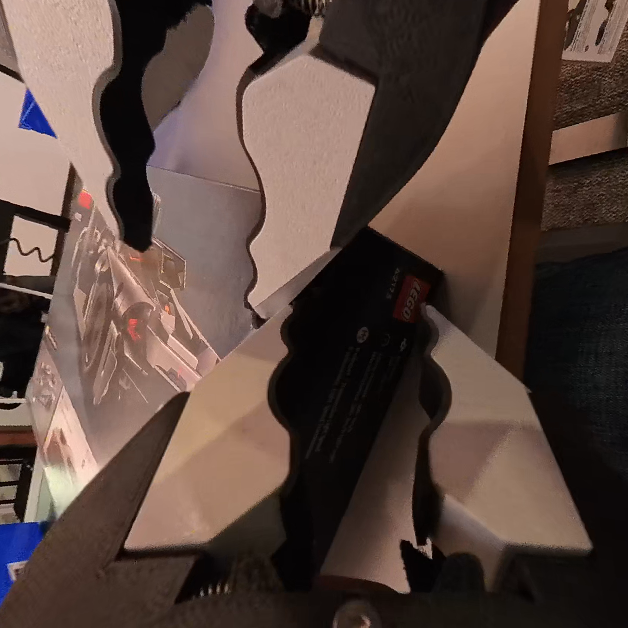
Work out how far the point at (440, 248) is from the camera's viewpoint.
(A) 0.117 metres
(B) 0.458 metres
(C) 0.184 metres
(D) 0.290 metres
(C) 0.184 metres

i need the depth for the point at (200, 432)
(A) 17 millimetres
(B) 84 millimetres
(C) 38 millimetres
(B) 84 millimetres

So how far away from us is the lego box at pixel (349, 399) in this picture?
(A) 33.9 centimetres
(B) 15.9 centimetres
(B) 15.9 centimetres

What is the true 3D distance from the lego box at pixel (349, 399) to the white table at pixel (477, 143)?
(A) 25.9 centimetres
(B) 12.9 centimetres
(B) 12.9 centimetres

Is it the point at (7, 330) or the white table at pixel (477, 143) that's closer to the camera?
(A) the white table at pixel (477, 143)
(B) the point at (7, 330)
(A) the white table at pixel (477, 143)

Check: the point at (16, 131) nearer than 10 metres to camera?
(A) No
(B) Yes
(B) Yes

